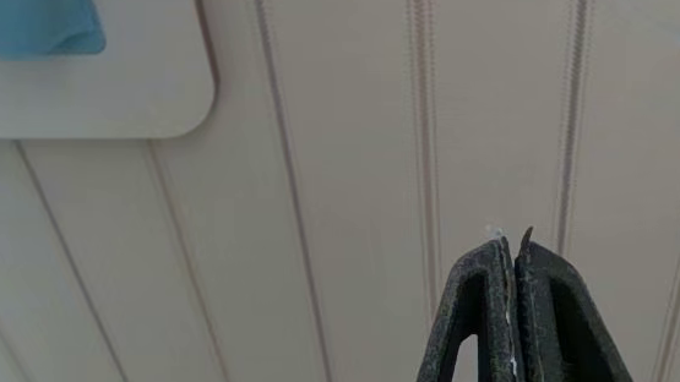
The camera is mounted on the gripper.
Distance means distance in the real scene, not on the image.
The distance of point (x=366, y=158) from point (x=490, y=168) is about 10.5 centimetres.
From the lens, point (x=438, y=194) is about 68.7 centimetres away.
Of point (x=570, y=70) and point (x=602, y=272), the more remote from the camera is point (x=602, y=272).
